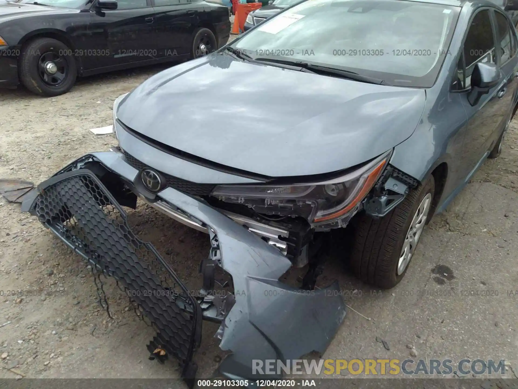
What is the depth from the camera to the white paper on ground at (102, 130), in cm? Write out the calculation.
Edges: (90, 131), (112, 127)
Real span across the view: about 26.0 cm
Apparent span = sqrt((112 - 90)^2 + (131 - 127)^2) = 22 px
Focal length: about 390 px
Distance from the camera = focal length * real span / apparent span = 390 * 26.0 / 22 = 460.9 cm
